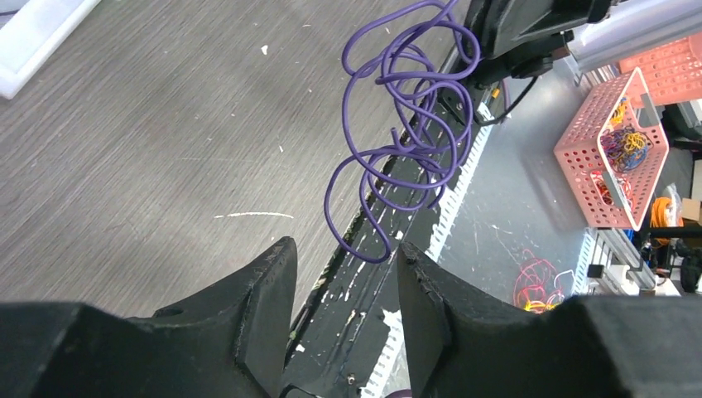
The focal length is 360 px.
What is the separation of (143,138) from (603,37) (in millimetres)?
841

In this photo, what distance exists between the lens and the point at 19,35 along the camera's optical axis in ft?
0.777

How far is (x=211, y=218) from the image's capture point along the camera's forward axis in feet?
1.088

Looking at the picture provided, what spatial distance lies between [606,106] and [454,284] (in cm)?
76.7

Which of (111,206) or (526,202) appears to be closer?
(111,206)

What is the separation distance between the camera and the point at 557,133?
0.699 metres

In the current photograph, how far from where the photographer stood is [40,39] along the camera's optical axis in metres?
0.247

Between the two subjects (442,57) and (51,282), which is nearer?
(51,282)

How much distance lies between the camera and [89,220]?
0.281m

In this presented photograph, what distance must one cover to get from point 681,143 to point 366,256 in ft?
4.268

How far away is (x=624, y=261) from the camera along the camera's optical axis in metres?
0.797

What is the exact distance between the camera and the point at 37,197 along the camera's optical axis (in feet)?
0.869

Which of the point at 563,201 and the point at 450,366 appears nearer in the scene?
the point at 450,366

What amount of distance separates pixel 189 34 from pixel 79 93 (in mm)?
110

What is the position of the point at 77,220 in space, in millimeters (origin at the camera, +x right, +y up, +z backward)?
(-213, -15, -276)

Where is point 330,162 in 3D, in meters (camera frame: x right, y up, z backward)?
(-0.023, 0.044, -0.410)

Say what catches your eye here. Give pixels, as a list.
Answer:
- pink basket (608,152)

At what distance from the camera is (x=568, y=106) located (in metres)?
0.736
